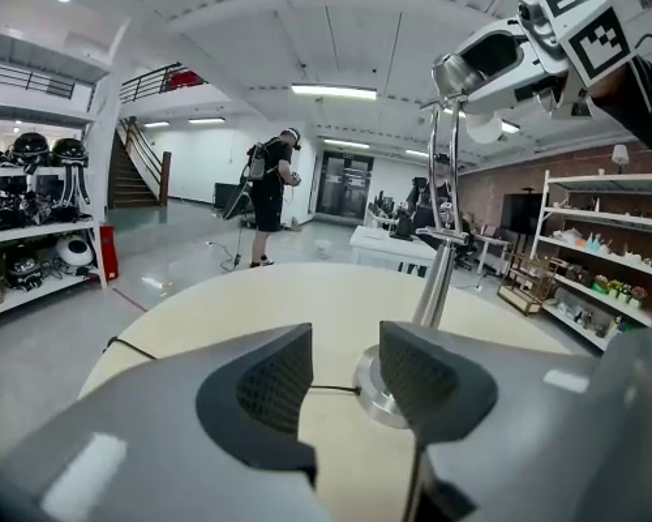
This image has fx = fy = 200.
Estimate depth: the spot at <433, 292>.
The scene depth at the spot at <433, 292> is 21 centimeters.
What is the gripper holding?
Nothing; its jaws are open
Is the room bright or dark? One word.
Bright
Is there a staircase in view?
Yes, there is a staircase in the background on the left.
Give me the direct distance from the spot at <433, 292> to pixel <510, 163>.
Between the spot at <433, 292> and pixel <510, 163>, the distance is 524 centimeters.
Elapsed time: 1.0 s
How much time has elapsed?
The elapsed time is 1.0 s.
